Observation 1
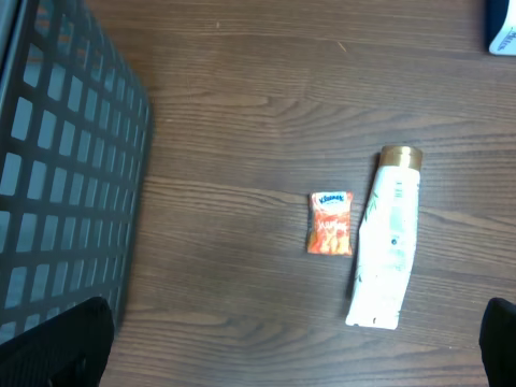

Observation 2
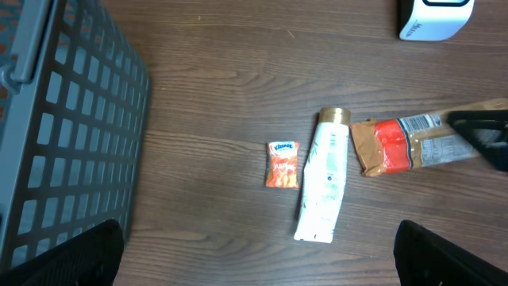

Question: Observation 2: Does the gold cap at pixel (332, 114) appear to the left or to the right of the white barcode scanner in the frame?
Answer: left

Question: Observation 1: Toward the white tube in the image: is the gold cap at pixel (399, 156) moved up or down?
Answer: down

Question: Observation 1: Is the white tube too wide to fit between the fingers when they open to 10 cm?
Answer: no

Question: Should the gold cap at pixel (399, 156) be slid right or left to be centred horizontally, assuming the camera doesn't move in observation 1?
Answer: left

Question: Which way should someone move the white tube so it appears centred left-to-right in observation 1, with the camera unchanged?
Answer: left

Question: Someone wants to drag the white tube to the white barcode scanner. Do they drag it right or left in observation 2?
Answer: right

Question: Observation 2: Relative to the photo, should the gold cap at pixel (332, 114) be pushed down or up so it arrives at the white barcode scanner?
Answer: up

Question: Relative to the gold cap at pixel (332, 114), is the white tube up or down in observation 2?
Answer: down

